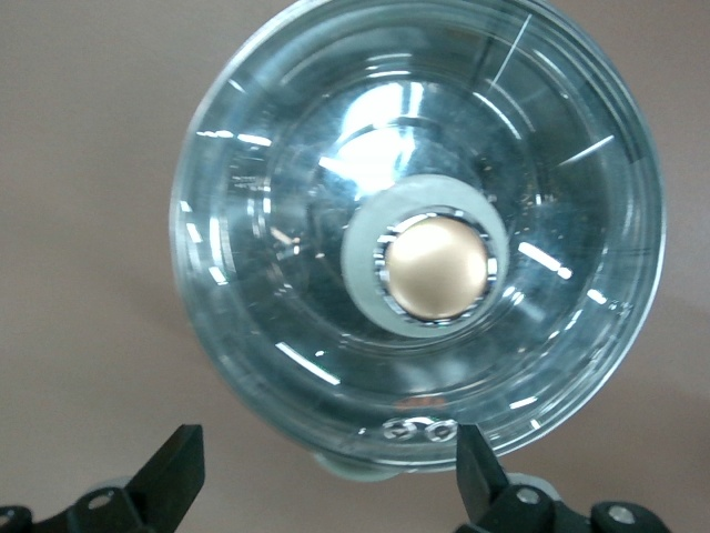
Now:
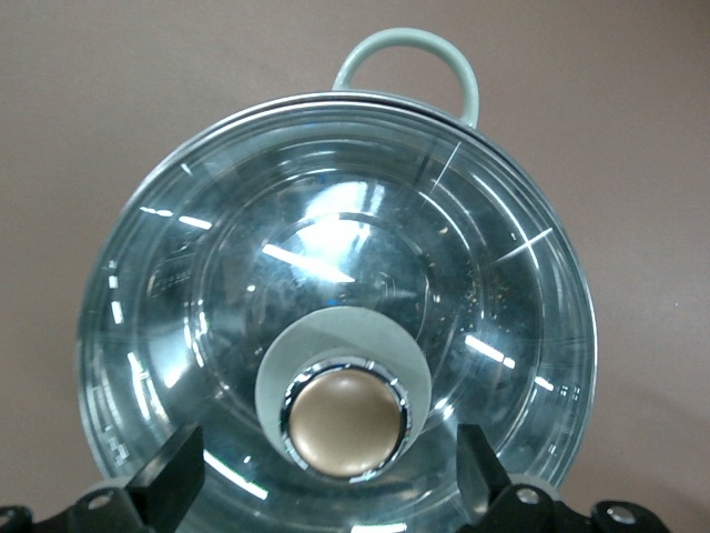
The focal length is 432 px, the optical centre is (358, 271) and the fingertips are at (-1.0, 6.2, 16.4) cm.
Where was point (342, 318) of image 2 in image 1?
[421, 182]
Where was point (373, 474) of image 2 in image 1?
[466, 316]
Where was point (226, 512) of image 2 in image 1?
[306, 393]
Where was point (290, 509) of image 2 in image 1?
[363, 389]
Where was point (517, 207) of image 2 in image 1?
[593, 95]
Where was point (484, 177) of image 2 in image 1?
[555, 58]
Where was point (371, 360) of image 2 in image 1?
[456, 211]
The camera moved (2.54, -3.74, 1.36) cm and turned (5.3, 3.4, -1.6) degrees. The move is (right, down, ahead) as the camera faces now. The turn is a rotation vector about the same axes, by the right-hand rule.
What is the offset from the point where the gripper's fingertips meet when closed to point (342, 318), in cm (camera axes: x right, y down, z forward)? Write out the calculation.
Match in image 1: (421, 182)
Lens distortion: small
With the camera's turn undone = (421, 182) rotated by (-5.3, -3.4, 1.6) degrees = (396, 225)
Shift in y = 225 - 318 = -93 px
Pixels from centre = 225 - 271 = -46 px
Depth = (focal length * move down - pixels from centre * move ahead) / shift = (432 * (-3.74) - (-46) * 1.36) / (-93) = (-1615.68 - (-62.56)) / (-93) = -1553.12 / (-93) = 16.7 cm
Right of the camera = (x - centre x) * depth / focal length = (342 - 358) * 16.7 / 432 = -0.6 cm
Down from the camera = (y - centre y) * depth / focal length = (318 - 271) * 16.7 / 432 = 1.8 cm
From the fingertips = (right, down, depth) - fingertips = (-0.6, 1.8, 16.7) - (-1.0, 6.2, 16.4) = (0.4, -4.4, 0.3) cm
If I closed now, would that point be between the fingertips? no
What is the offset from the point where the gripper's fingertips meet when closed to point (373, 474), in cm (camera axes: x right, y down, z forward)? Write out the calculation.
Match in image 1: (466, 316)
Lens distortion: small
With the camera's turn undone = (466, 316) rotated by (-5.3, -3.4, 1.6) degrees = (439, 359)
Shift in y = 359 - 474 = -115 px
Pixels from centre = 359 - 271 = 88 px
Depth = (focal length * move down - pixels from centre * move ahead) / shift = (432 * (-3.74) - 88 * 1.36) / (-115) = (-1615.68 - 119.68) / (-115) = -1735.36 / (-115) = 15.1 cm
Right of the camera = (x - centre x) * depth / focal length = (373 - 358) * 15.1 / 432 = 0.5 cm
Down from the camera = (y - centre y) * depth / focal length = (474 - 271) * 15.1 / 432 = 7.1 cm
From the fingertips = (right, down, depth) - fingertips = (0.5, 7.1, 15.1) - (-1.0, 6.2, 16.4) = (1.5, 0.9, -1.3) cm
If I closed now, would that point be between the fingertips? yes
